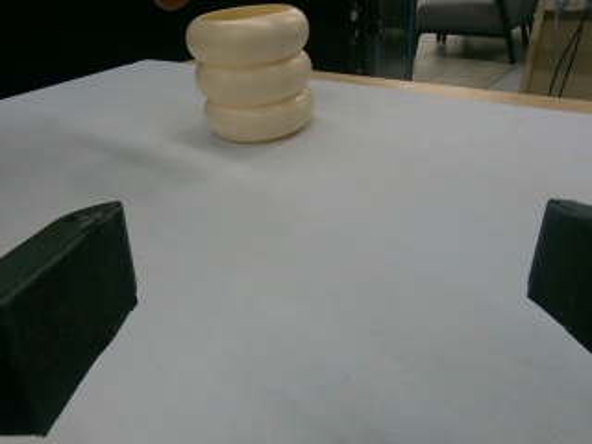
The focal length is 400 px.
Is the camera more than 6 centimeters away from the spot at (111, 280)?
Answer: yes
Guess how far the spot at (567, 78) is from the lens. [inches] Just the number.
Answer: 50.5
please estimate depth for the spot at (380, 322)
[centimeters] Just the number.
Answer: 17.9
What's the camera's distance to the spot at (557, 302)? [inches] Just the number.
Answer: 3.3
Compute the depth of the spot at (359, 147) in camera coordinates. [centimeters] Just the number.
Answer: 33.1
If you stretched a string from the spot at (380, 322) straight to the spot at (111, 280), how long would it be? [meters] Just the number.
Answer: 0.127
